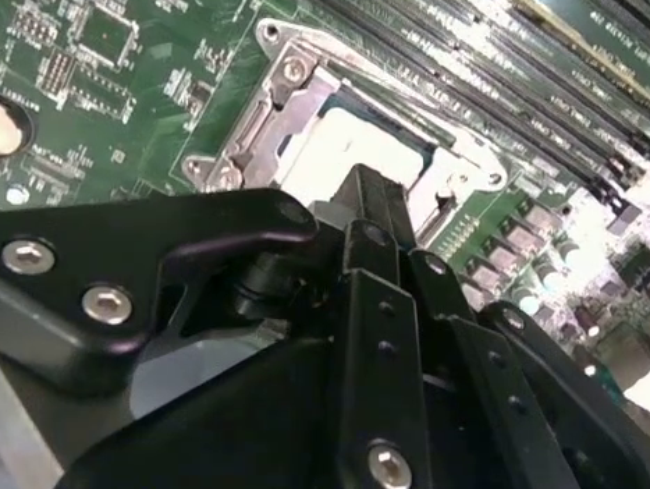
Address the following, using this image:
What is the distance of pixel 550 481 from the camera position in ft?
0.24

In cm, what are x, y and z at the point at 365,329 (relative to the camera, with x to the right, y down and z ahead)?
(0.6, 1.3, 8.5)

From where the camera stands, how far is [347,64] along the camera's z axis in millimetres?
181

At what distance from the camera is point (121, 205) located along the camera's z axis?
0.09 metres

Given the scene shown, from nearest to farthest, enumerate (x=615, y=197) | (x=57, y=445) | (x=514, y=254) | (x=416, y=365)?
(x=57, y=445)
(x=416, y=365)
(x=615, y=197)
(x=514, y=254)

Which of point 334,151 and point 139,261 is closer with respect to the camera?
point 139,261

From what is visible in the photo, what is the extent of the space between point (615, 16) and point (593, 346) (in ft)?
0.46

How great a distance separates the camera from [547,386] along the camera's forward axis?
105 mm

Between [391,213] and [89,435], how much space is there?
0.10 metres

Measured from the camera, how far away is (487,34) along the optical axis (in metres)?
0.18

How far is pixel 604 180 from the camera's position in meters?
0.20

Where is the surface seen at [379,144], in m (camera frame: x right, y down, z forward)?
(0.019, -0.035, 0.189)

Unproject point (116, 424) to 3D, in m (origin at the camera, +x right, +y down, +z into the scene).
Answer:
(-0.026, 0.022, 0.069)

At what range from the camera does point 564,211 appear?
210 millimetres

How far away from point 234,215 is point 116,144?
12.0 centimetres

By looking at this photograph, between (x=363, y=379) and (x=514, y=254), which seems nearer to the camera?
(x=363, y=379)

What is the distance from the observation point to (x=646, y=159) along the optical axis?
0.18 m

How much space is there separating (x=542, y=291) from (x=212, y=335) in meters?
0.16

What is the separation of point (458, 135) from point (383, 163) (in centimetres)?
2.9

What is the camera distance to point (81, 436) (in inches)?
2.57

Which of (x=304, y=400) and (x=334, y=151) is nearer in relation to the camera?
(x=304, y=400)

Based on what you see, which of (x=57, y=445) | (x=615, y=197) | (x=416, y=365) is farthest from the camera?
(x=615, y=197)

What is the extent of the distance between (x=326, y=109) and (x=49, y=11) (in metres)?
0.10
